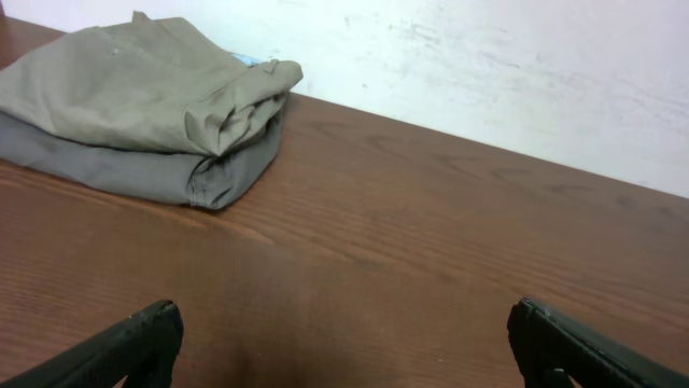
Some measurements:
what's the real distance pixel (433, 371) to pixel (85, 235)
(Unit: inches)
About 11.4 in
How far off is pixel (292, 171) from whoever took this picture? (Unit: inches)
About 16.4 in
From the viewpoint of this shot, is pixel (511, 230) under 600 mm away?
Yes
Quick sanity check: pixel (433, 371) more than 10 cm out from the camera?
Yes
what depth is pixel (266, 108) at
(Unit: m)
About 0.392 m
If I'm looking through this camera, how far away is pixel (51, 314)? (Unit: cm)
About 22.4 cm
